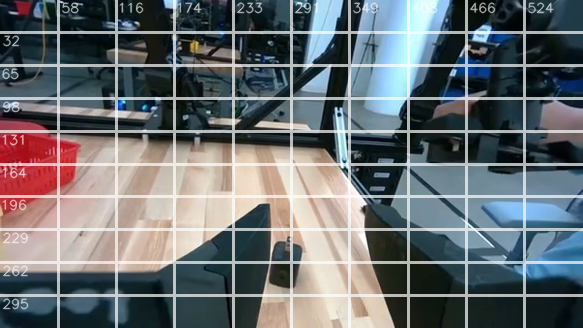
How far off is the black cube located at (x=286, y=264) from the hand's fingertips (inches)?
9.0in

